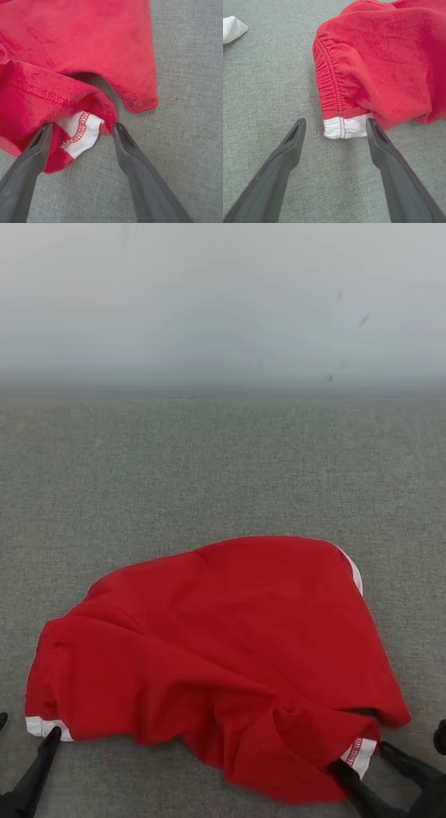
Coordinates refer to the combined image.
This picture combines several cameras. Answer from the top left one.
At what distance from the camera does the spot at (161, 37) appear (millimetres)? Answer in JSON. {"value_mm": 124}
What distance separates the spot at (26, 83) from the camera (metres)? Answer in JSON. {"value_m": 0.087}
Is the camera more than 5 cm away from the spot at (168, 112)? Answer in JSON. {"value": true}
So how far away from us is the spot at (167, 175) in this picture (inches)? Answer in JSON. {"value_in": 3.8}
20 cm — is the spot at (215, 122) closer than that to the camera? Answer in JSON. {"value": true}
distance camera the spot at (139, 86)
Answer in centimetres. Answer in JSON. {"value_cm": 8.8}
